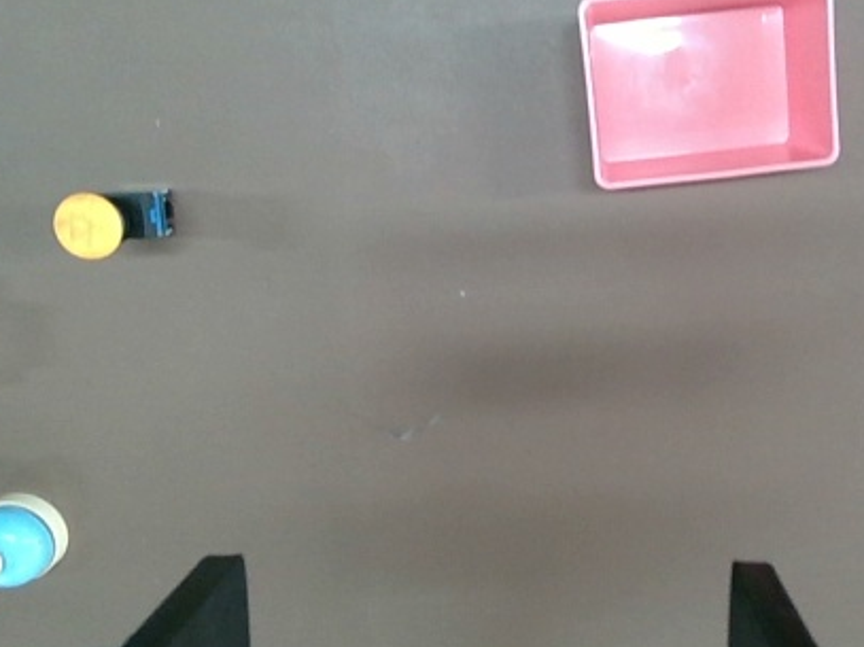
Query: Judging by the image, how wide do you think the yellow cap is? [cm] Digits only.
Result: 4.0
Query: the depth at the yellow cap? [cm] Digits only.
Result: 48.0
